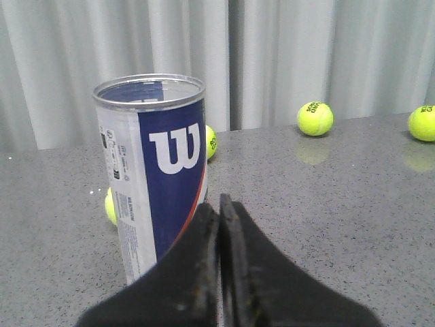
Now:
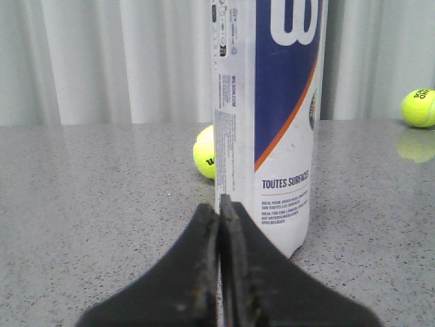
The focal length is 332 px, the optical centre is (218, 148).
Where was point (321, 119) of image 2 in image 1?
[231, 130]
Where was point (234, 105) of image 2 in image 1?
[132, 219]
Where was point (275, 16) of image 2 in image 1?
[161, 153]
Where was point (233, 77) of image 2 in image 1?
[129, 198]
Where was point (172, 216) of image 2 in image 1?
[88, 285]
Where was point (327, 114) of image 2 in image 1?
[236, 121]
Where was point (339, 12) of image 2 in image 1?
[239, 30]
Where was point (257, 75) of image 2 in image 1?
[151, 198]
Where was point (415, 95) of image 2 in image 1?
[307, 109]
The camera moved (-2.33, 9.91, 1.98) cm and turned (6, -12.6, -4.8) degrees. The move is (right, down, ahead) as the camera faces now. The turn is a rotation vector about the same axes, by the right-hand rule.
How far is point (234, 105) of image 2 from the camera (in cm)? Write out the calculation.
In image 1: (132, 219)
Lens distortion: small
Corrected for the turn = (132, 219) rotated by (-6, 12.6, 4.8) degrees = (199, 249)
Disparity in y = 249 - 105 = 144 px
Pixels from centre = 249 - 148 = 101 px
Depth = (focal length * move down - pixels from centre * move ahead) / disparity = (332 * 9.91 - 101 * 1.98) / 144 = (3290.12 - 199.98) / 144 = 3090.14 / 144 = 21.5 cm
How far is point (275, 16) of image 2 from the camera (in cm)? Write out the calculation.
In image 1: (161, 153)
Lens distortion: small
Corrected for the turn = (161, 153) rotated by (-6, 12.6, 4.8) degrees = (233, 186)
Disparity in y = 186 - 16 = 170 px
Pixels from centre = 186 - 148 = 38 px
Depth = (focal length * move down - pixels from centre * move ahead) / disparity = (332 * 9.91 - 38 * 1.98) / 170 = (3290.12 - 75.24) / 170 = 3214.88 / 170 = 18.9 cm
